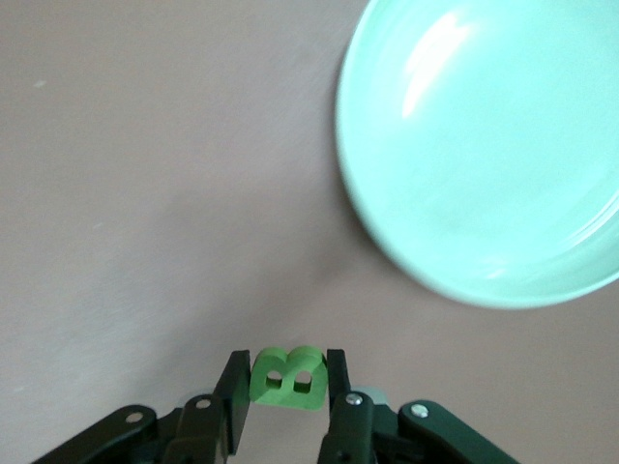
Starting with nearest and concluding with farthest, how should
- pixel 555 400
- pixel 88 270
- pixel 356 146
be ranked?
pixel 356 146
pixel 88 270
pixel 555 400

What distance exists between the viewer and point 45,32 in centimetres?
19.6

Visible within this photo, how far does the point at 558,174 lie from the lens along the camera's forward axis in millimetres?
213

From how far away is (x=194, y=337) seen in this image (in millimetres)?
227

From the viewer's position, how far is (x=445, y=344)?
0.232 meters

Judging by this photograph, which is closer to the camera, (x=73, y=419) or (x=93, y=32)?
(x=93, y=32)

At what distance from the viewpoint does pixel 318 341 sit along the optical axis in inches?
9.04

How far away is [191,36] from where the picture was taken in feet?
0.652

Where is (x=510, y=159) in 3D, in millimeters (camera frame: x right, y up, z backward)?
(112, 42, -211)

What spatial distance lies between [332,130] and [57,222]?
0.544ft

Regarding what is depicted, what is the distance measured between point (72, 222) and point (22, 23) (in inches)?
4.20

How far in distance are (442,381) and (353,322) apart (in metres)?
0.070

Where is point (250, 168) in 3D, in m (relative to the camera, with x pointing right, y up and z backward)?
(-0.034, 0.037, -0.211)

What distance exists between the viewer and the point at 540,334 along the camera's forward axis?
233 millimetres

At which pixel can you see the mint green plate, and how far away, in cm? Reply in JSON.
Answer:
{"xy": [465, 145], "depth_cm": 20.8}

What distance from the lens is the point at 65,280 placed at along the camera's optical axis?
0.720 feet

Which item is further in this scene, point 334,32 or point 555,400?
point 555,400

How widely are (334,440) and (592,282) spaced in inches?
7.41
